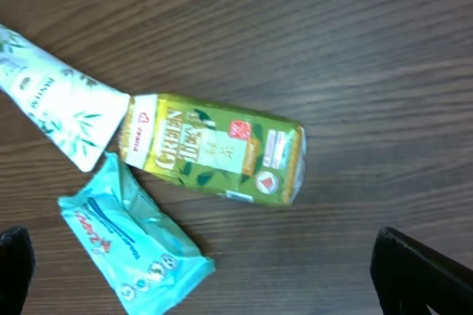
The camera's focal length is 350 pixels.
### If the wrist camera were rolled a half turn about its viewing axis before the shot, which side of the white toothpaste tube would the teal wipes packet near (136, 243) appear on, left or right?
left

### Sweeping the white toothpaste tube away from the teal wipes packet near (136, 243) means moving it which way in the image, right or left?
left

### Treating the image as a 2D array with row 0 at the bottom, is the white toothpaste tube in a higher-numbered row than the teal wipes packet near (136, 243)?
yes

